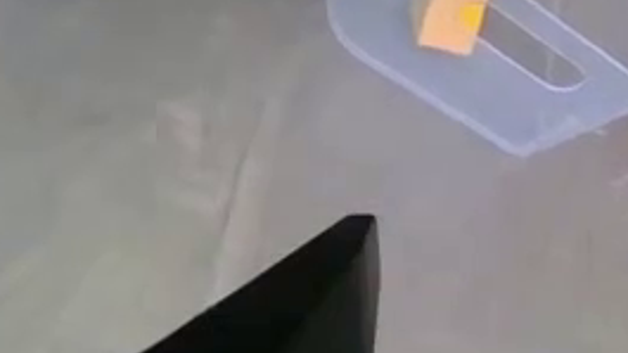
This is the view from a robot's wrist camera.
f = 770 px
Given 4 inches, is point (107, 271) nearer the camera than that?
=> no
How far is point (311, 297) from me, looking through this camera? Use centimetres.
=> 8.0 centimetres
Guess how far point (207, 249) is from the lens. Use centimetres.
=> 26.5 centimetres
